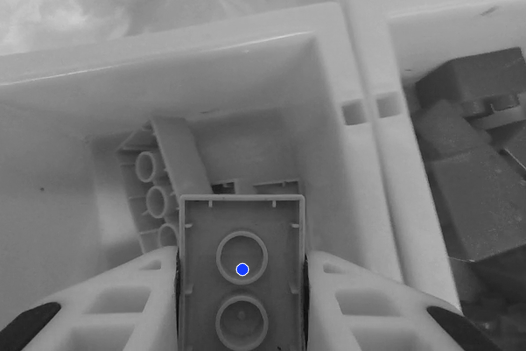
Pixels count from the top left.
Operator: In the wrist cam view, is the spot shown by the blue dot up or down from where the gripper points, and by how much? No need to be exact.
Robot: 9 mm up in the tool frame.
